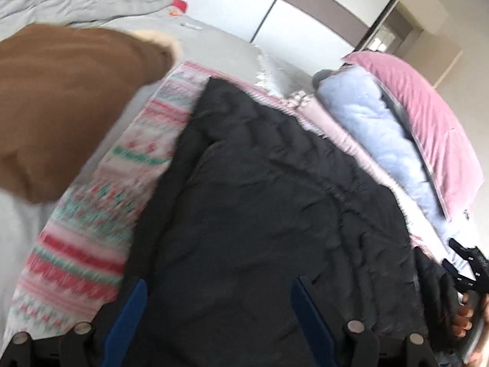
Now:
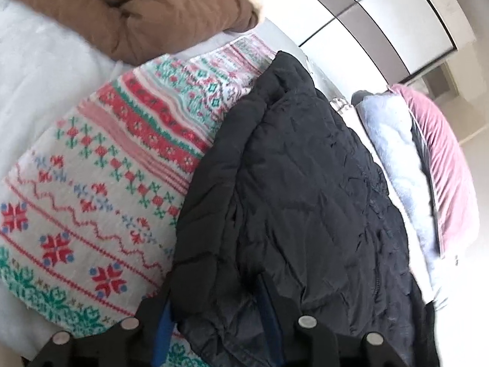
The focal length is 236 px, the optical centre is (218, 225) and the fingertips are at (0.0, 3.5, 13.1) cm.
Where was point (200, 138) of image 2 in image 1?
[120, 260]
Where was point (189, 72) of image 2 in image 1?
[92, 197]
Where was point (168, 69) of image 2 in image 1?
[72, 206]
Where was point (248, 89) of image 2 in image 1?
[168, 162]
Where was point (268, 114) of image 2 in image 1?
[180, 199]
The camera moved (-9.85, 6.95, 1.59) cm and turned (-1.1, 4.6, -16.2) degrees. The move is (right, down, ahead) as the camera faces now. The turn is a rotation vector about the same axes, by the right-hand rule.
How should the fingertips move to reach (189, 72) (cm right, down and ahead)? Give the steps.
In image 1: (92, 197)
Lens distortion: too large to triangulate
Depth by eye ≈ 19.1 cm
Right of the camera ≈ -2.7 cm
Down from the camera ≈ -14.8 cm
Offset = (right, down, depth) − fingertips = (-2.7, -14.8, 19.1) − (0.0, 3.5, 13.1) = (-2.7, -18.3, 6.0) cm
Would the fingertips close on that exact spot? no
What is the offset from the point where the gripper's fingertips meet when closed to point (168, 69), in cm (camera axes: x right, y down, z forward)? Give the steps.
In image 1: (72, 206)
Lens distortion: too large to triangulate
Depth by eye ≈ 17.0 cm
Right of the camera ≈ -4.4 cm
Down from the camera ≈ -13.7 cm
Offset = (right, down, depth) − fingertips = (-4.4, -13.7, 17.0) − (0.0, 3.5, 13.1) = (-4.4, -17.2, 3.9) cm
Would the fingertips close on that exact spot? no
